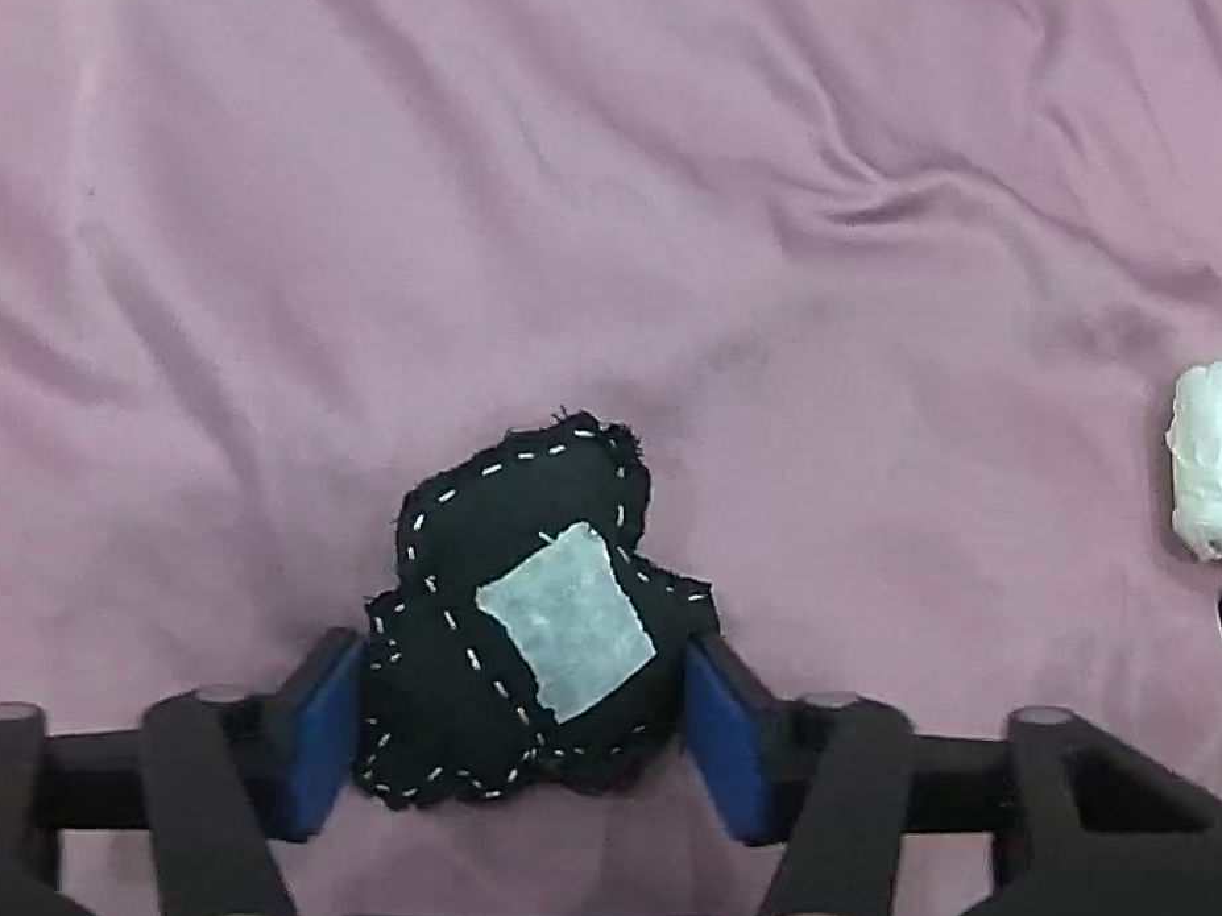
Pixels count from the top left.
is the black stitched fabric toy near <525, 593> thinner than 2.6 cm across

No

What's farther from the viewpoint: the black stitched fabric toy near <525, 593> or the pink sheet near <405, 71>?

The pink sheet

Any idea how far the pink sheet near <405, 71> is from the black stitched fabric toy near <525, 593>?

About 11.2 cm

